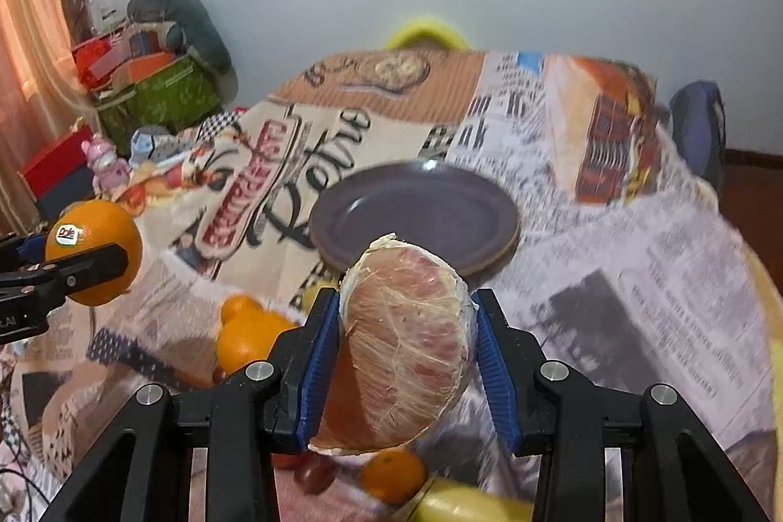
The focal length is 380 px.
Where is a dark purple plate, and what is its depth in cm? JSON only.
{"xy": [414, 217], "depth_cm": 36.2}
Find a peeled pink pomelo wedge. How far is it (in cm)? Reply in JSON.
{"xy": [402, 348], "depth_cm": 10.0}
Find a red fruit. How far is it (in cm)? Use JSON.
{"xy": [317, 472], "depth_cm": 17.1}
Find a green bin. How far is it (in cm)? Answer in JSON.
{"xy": [158, 98], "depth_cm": 123.6}
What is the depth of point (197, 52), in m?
1.351
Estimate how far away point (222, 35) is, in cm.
141.4
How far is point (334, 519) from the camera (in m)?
0.154
